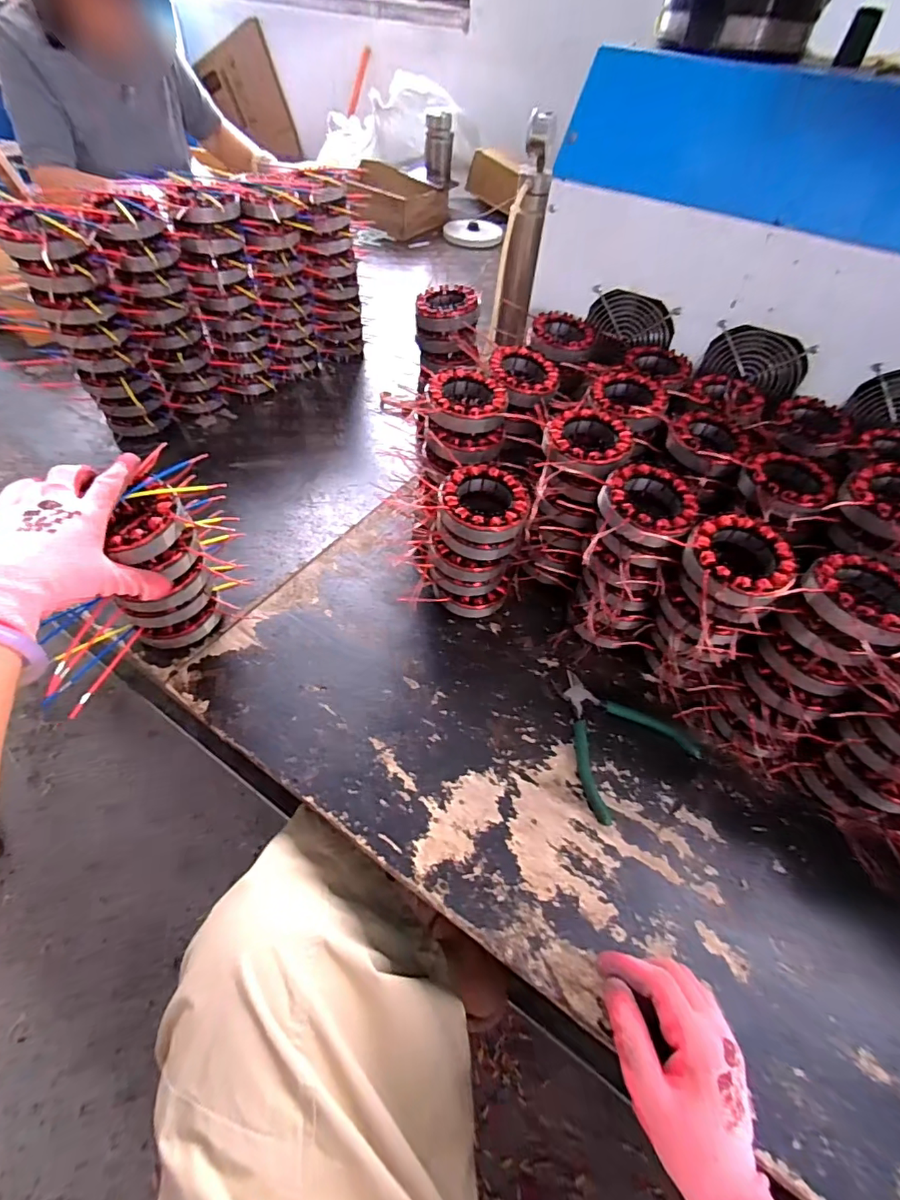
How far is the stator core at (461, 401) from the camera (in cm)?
53.4
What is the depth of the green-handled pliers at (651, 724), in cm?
50.0
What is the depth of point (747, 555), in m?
0.412
